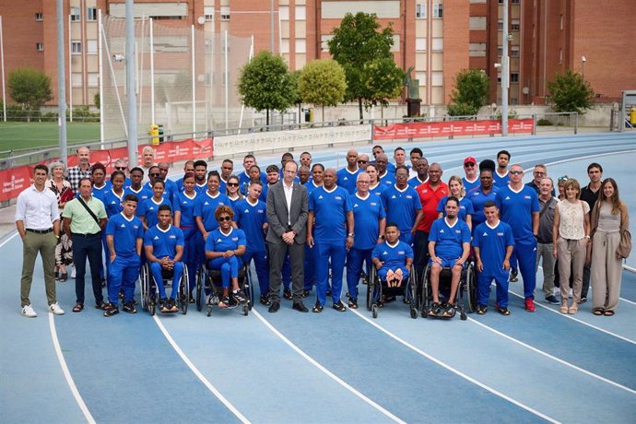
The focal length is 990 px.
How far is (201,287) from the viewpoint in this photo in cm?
1302

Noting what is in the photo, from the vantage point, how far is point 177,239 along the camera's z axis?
1276 centimetres

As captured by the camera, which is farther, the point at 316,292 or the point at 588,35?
the point at 588,35

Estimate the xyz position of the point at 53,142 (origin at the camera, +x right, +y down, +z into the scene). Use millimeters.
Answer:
(-13380, -3514, 49875)

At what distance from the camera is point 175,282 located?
499 inches

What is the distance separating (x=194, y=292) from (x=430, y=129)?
36.5m

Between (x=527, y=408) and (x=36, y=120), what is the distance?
73288mm

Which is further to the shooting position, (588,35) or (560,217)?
(588,35)

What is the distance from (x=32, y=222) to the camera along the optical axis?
12.5 metres

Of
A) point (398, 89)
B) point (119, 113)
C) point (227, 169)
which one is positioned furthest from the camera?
point (398, 89)

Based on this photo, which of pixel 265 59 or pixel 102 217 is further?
pixel 265 59

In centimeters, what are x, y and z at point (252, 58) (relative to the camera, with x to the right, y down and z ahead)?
(-308, -716, 4609)

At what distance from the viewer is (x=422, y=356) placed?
10.8m

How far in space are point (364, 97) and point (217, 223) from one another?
52932mm

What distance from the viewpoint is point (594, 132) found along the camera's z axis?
190ft

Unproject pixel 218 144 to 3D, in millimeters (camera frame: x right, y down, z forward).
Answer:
(-3759, -2570, 37469)

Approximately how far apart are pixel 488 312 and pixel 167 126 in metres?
24.8

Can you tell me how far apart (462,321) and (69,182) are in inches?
253

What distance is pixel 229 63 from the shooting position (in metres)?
41.8

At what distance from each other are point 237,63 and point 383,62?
22.2m

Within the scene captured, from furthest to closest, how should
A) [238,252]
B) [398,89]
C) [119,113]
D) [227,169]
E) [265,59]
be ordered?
1. [398,89]
2. [265,59]
3. [119,113]
4. [227,169]
5. [238,252]

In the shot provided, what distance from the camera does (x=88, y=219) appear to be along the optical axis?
12.9m

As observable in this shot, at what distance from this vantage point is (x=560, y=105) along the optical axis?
65500 millimetres
